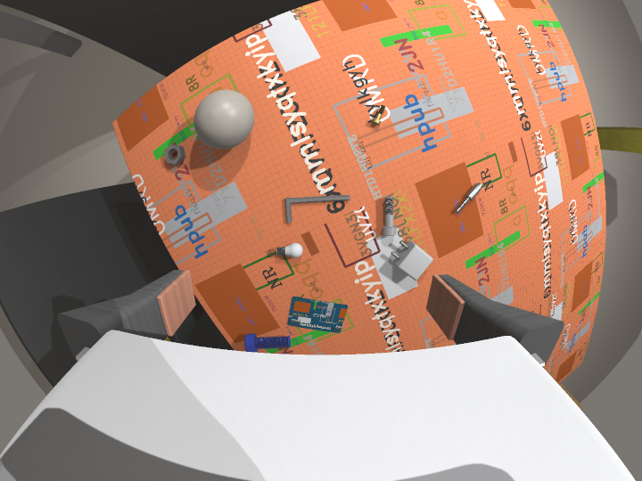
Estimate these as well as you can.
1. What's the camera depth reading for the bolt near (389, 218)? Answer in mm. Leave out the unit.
329
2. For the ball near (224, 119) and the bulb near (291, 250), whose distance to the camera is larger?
bulb
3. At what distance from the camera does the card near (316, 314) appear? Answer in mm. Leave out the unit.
382
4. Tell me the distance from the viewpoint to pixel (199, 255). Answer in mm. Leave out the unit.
351
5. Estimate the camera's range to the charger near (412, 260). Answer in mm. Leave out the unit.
335
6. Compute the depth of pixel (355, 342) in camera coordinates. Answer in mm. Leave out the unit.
401
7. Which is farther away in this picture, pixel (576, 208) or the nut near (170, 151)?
pixel (576, 208)
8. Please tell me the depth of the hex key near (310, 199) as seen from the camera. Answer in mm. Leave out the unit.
327
